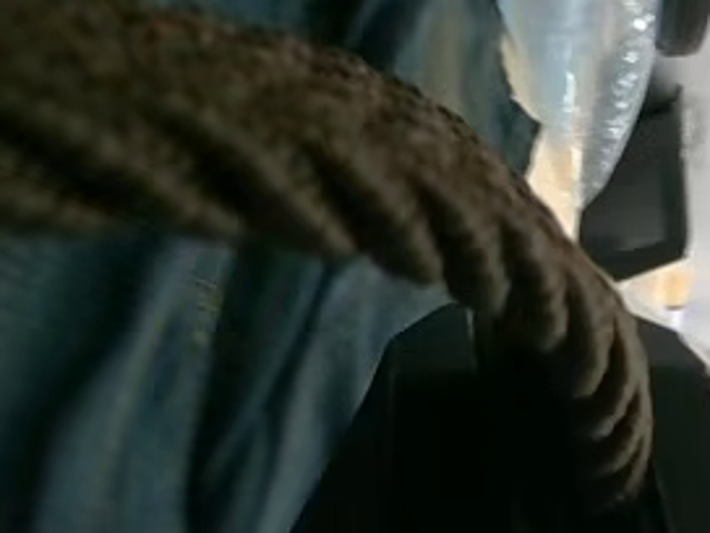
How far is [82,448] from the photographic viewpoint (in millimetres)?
215

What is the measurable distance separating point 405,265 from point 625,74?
1.694 feet

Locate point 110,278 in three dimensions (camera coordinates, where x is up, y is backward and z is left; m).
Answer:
(-0.003, -0.225, 0.051)

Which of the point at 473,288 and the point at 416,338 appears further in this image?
the point at 416,338

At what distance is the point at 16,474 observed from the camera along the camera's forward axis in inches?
8.01

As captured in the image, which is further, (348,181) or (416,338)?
(416,338)

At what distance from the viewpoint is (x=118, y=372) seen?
22.4cm

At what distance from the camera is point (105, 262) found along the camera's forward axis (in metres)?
0.224

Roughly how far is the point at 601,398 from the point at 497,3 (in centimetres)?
42.8

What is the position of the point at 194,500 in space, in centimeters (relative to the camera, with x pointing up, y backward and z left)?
(-5.6, -25.0, 3.8)

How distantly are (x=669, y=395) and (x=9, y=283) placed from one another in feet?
0.509

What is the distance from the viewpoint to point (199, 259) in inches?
9.79

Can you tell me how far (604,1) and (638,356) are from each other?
0.472 m

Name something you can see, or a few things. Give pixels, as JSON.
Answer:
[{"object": "braid", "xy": [176, 134]}]

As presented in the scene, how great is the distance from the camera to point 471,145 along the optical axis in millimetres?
62

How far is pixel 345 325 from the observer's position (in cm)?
29.6

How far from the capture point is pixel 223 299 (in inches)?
10.17
